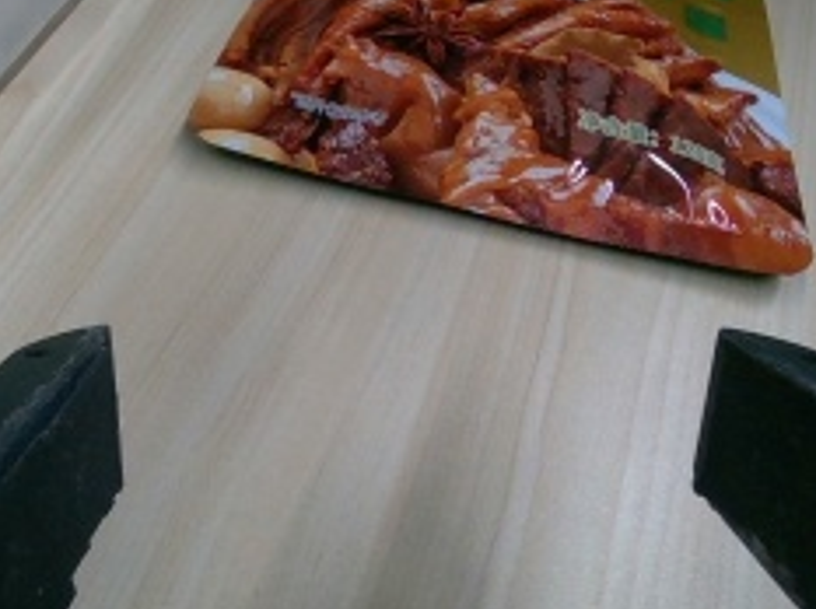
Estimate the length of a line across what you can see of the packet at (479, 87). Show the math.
Actual size ≈ 16.7 cm
Edges: (204, 87), (775, 87)
Size in pixels = 775 - 204 = 571 px
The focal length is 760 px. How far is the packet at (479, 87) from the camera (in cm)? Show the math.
Distance = focal length · actual size / size in pixels = 760 · 16.7 / 571 = 22.2 cm
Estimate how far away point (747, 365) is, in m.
0.086
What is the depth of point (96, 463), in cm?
8.6
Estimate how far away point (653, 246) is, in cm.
18.8
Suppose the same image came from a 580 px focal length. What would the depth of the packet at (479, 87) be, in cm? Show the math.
Distance = focal length · actual size / size in pixels = 580 · 16.7 / 571 = 17.0 cm
